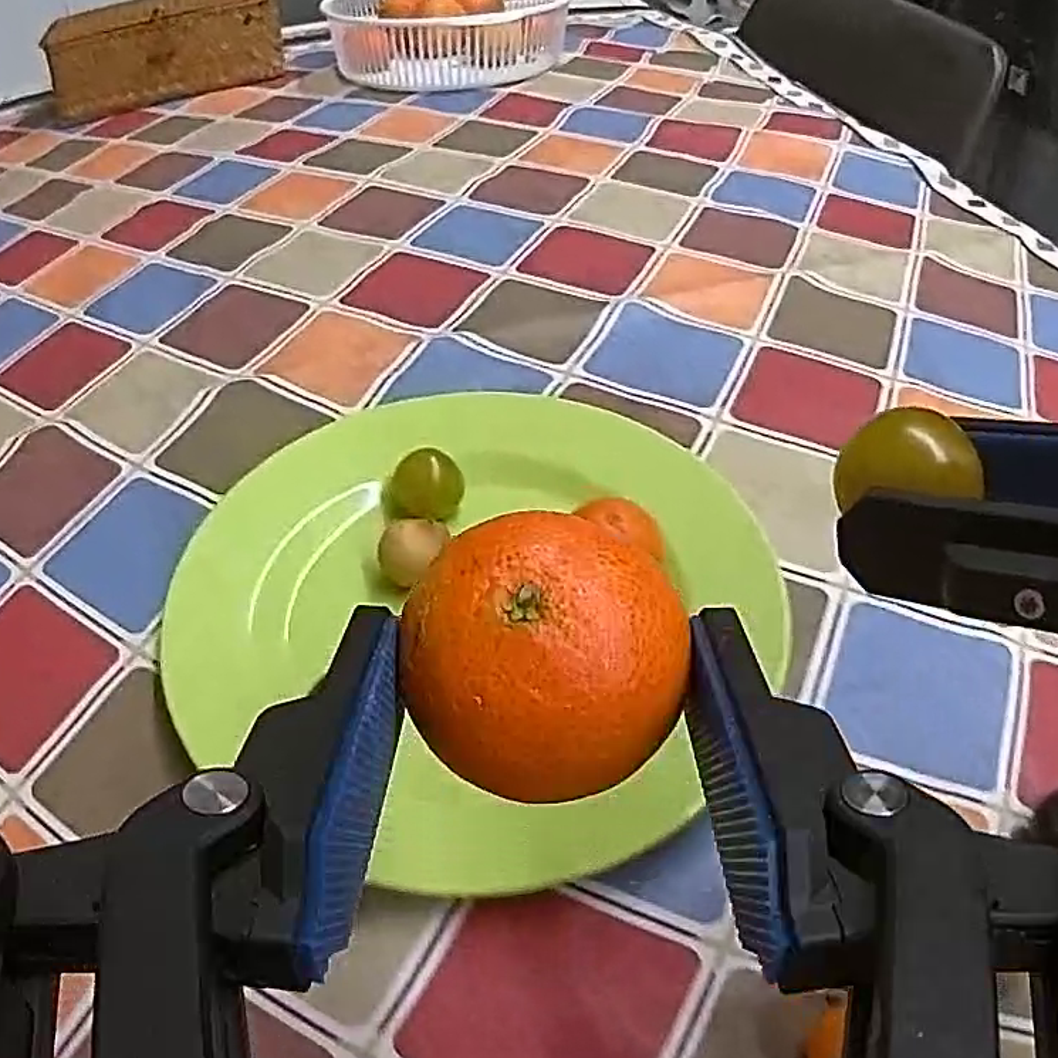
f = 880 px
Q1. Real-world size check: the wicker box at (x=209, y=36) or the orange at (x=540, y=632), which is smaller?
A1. The orange

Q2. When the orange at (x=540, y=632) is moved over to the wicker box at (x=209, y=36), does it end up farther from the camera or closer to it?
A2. Farther

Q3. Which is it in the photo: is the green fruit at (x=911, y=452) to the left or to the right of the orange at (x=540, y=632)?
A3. Right

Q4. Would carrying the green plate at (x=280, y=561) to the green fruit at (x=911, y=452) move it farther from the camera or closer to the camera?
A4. Closer

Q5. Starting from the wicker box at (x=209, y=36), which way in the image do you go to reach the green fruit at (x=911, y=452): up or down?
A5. Down

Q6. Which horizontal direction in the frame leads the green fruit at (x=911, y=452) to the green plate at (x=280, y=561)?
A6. Left

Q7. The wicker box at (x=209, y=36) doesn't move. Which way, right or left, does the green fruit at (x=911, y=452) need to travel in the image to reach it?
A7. Left

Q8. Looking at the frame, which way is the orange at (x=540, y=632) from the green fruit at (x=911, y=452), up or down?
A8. Down

